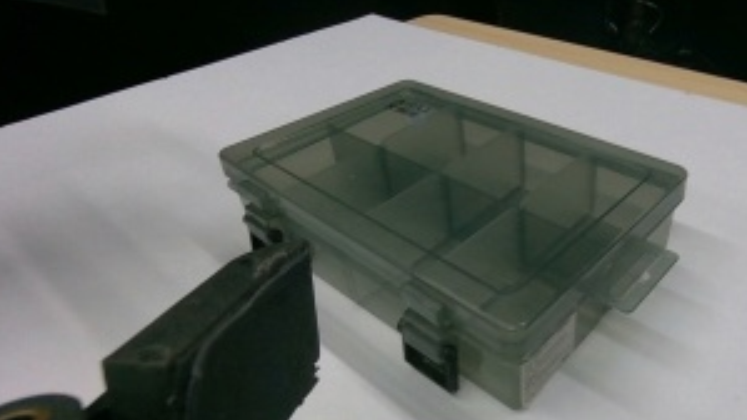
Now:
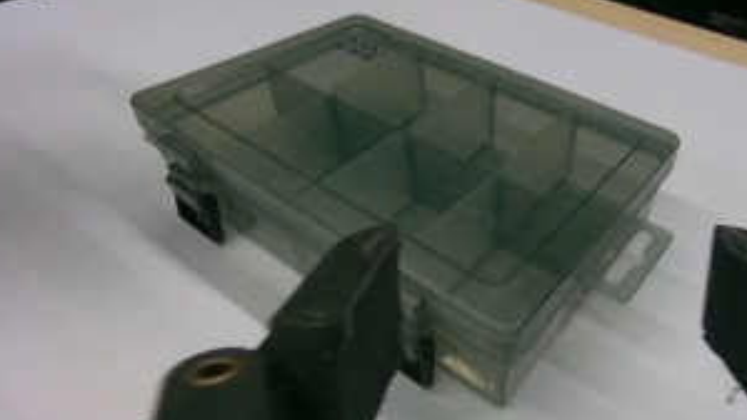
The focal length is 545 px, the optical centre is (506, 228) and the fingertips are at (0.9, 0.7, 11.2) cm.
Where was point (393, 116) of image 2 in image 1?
[431, 161]
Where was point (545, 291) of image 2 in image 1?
[549, 298]
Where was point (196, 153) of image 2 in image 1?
[267, 194]
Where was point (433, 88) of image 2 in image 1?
[469, 139]
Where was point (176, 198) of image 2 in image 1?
[250, 234]
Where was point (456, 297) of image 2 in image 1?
[472, 303]
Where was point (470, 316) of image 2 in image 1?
[483, 318]
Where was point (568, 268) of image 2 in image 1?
[571, 281]
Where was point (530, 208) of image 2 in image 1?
[554, 238]
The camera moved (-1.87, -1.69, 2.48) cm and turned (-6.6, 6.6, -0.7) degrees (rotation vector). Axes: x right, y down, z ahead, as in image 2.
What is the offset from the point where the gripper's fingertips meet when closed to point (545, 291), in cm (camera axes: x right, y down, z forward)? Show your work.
Match in image 1: (549, 298)
Lens distortion: small
Without the rotation = (549, 298) rotated by (6.6, -6.6, 0.7) degrees = (485, 235)
Parallax in x = 485 - 545 = -60 px
Pixels from centre = 485 - 506 = -21 px
Depth = (focal length * move right - pixels from centre * move ahead) / parallax = (545 * (-1.87) - (-21) * 2.48) / (-60) = (-1019.15 - (-52.08)) / (-60) = -967.07 / (-60) = 16.1 cm
Right of the camera = (x - centre x) * depth / focal length = (545 - 506) * 16.1 / 545 = 1.2 cm
Down from the camera = (y - centre y) * depth / focal length = (291 - 228) * 16.1 / 545 = 1.9 cm
Offset = (right, down, depth) - fingertips = (1.2, 1.9, 16.1) - (0.9, 0.7, 11.2) = (0.3, 1.2, 4.9) cm
Is that point where the fingertips would close? no
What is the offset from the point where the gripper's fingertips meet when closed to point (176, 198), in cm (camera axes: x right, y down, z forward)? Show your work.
Match in image 1: (250, 234)
Lens distortion: small
Without the rotation = (250, 234) rotated by (6.6, -6.6, 0.7) degrees = (167, 166)
Parallax in y = 166 - 198 = -32 px
Pixels from centre = 166 - 228 = -62 px
Depth = (focal length * move down - pixels from centre * move ahead) / parallax = (545 * (-1.69) - (-62) * 2.48) / (-32) = (-921.05 - (-153.76)) / (-32) = -767.29 / (-32) = 24.0 cm
Right of the camera: about -14.7 cm
Down from the camera: about -1.3 cm
Offset = (right, down, depth) - fingertips = (-14.7, -1.3, 24.0) - (0.9, 0.7, 11.2) = (-15.6, -2.0, 12.8) cm
Is that point where the fingertips would close? no
